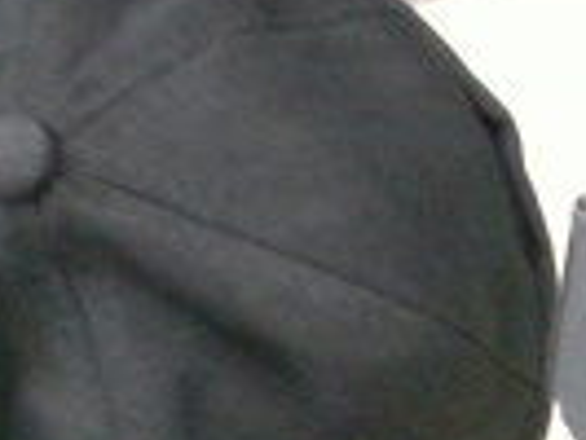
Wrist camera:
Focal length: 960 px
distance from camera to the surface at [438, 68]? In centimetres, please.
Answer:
21.1
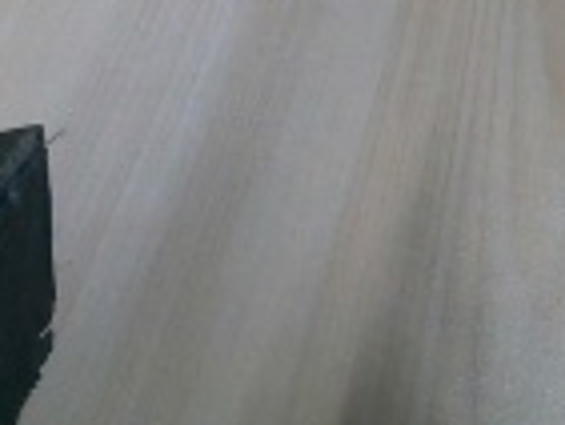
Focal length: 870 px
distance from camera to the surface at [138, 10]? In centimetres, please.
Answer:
18.4
